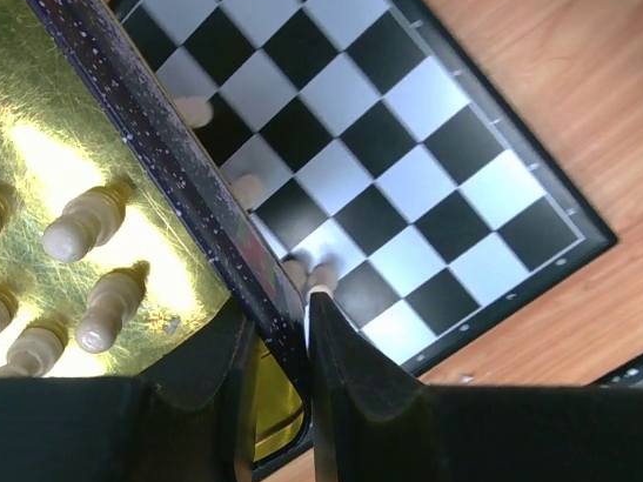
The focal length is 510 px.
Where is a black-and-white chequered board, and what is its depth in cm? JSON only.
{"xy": [420, 193], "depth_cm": 27.7}
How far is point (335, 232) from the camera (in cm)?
29.1
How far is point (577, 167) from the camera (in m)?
0.275
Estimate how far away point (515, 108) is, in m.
0.272
